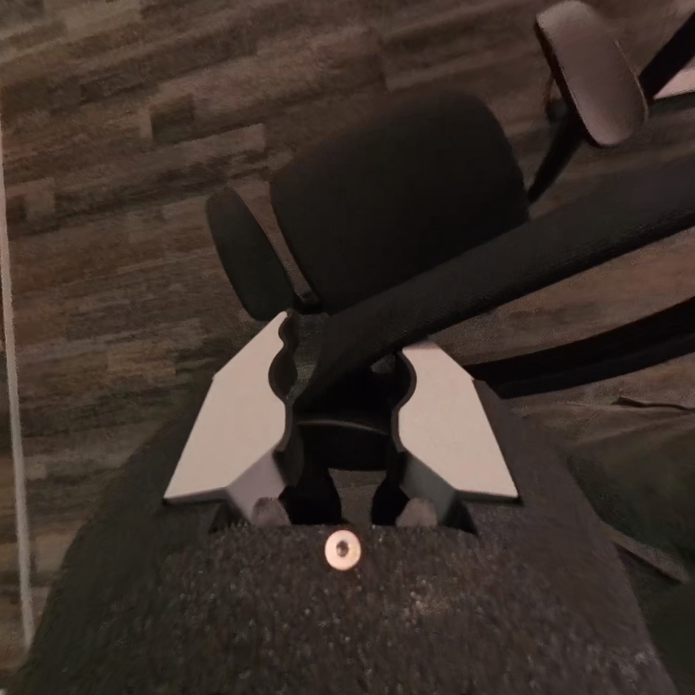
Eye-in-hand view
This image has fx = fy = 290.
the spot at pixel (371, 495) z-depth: 41.2 in
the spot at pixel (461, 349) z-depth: 40.8 in
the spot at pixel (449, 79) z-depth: 43.0 in
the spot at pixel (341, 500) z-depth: 41.8 in
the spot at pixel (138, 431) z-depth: 47.0 in
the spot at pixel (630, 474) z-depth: 11.7 in
